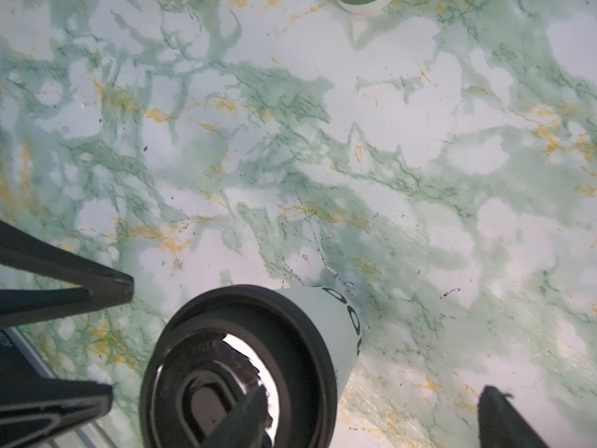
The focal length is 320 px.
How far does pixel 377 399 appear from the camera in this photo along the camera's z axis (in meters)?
0.22

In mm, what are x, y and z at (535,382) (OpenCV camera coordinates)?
(155, 98, 183)

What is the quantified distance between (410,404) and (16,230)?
22.9cm

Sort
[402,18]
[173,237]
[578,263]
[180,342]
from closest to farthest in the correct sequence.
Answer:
[180,342] < [578,263] < [402,18] < [173,237]

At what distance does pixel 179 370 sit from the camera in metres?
0.14

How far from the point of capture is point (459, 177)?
0.21m

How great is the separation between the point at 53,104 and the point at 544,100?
440 mm

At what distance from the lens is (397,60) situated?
9.12 inches

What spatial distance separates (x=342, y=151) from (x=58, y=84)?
0.30m

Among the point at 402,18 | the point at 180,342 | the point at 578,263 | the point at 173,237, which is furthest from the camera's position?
the point at 173,237

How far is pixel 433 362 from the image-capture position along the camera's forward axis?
0.689 ft

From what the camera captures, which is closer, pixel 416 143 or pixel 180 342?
pixel 180 342

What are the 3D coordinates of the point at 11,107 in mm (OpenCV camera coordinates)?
(-283, -110, 389)

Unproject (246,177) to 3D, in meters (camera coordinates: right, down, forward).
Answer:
(-0.040, -0.036, 0.278)

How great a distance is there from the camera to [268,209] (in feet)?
0.88

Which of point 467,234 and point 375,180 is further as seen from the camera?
point 375,180

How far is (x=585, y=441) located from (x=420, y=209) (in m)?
0.17

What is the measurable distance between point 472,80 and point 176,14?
0.27 metres

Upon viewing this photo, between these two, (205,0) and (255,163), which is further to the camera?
(205,0)

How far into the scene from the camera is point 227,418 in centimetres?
9.5

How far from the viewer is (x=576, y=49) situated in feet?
0.60

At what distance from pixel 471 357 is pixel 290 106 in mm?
224

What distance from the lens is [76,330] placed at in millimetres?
338
